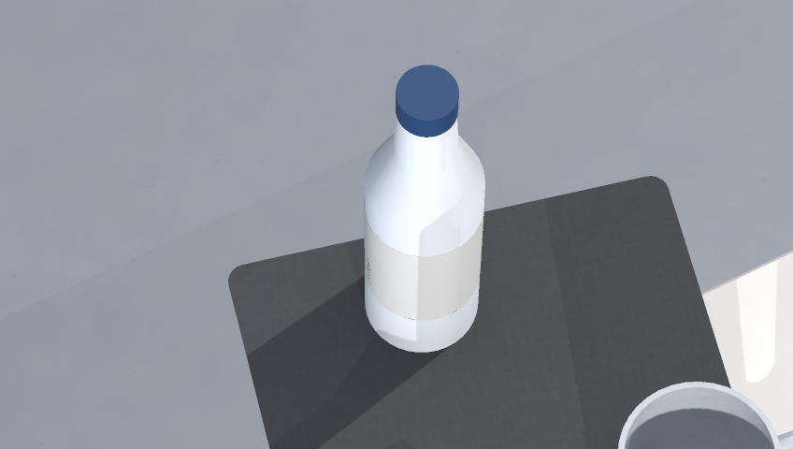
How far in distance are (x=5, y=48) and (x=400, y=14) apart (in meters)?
0.292

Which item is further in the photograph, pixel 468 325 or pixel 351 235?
pixel 351 235

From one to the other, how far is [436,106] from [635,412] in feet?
0.622

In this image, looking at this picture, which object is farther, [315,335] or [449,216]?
[315,335]

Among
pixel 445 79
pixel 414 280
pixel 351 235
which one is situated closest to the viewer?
pixel 445 79

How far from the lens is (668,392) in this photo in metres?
1.811

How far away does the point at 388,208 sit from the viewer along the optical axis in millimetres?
1808

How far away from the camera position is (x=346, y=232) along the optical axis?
8.665 ft

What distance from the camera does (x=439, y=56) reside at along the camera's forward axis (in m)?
2.705

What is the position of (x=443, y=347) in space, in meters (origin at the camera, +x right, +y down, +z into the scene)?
(0.025, 0.065, 1.936)

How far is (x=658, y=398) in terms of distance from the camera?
1.811 metres

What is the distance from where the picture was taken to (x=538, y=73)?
8.857 feet

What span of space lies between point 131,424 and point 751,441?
2.694 feet

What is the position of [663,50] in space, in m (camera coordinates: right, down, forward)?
(0.196, -0.127, 2.709)

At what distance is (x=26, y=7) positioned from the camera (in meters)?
2.722

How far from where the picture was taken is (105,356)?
8.518ft

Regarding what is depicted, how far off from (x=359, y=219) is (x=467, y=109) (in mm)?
119
